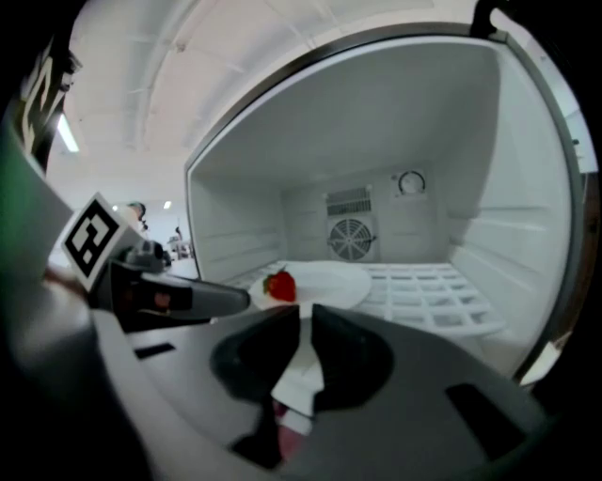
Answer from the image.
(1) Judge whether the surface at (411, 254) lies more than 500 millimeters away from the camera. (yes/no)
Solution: no
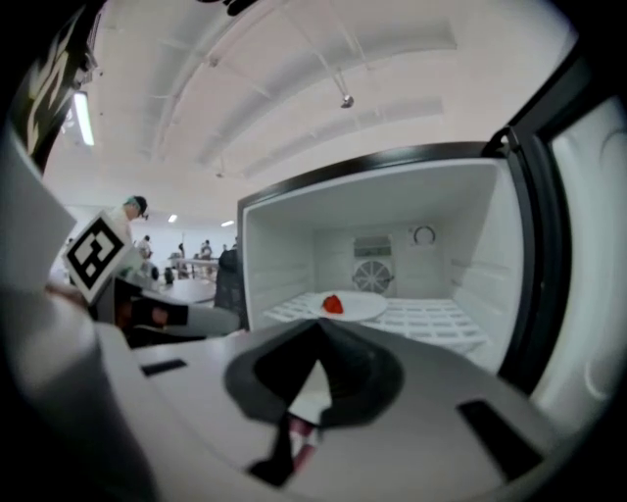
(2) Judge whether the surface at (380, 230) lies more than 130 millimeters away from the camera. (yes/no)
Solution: yes
